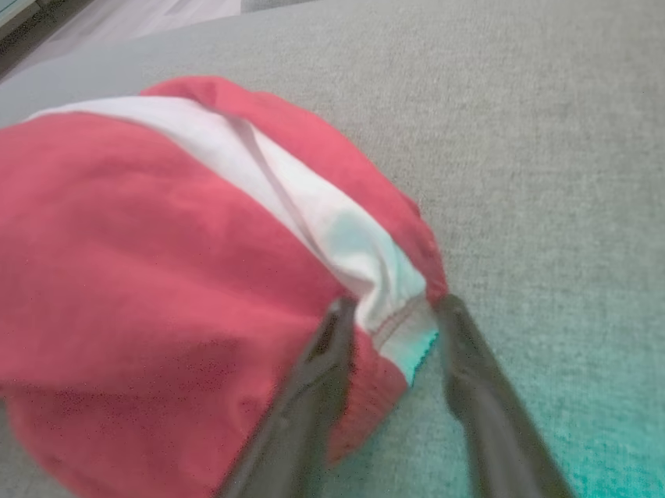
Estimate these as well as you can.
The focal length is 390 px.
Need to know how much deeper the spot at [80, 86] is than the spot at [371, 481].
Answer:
By about 234 millimeters.
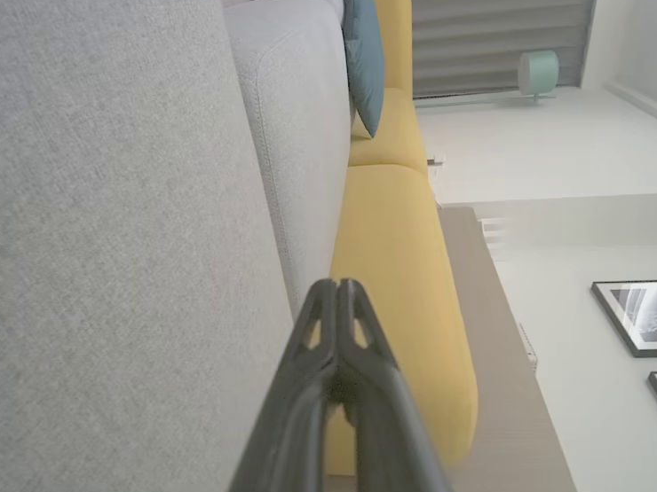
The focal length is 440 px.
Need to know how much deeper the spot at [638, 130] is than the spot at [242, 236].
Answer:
By about 2263 millimeters.
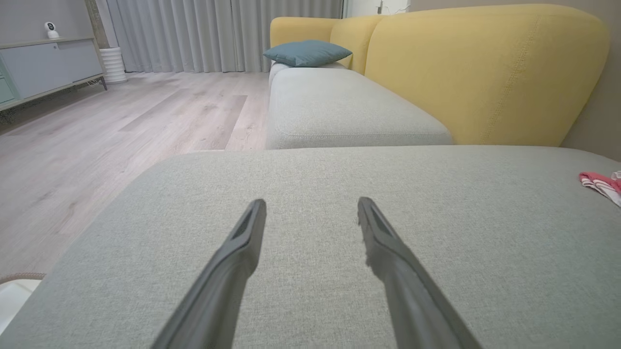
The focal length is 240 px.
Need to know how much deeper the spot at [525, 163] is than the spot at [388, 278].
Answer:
By about 365 millimeters.
